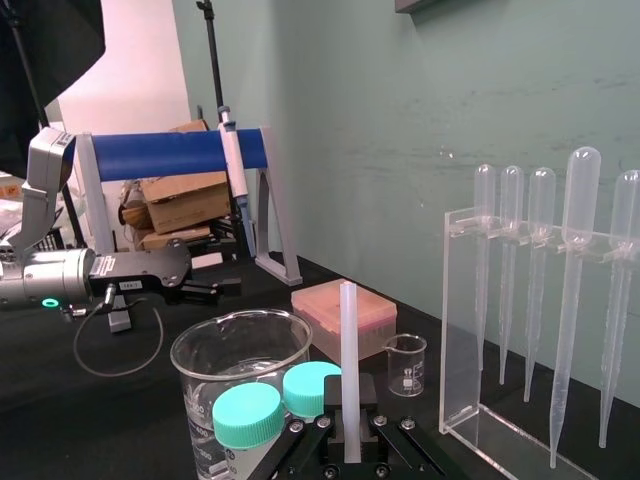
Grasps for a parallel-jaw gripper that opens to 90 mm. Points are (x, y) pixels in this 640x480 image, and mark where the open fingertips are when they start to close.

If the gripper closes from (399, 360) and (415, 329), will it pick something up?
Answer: No

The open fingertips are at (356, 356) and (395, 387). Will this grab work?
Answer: No

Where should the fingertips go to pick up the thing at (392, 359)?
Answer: [[372, 368], [437, 371]]

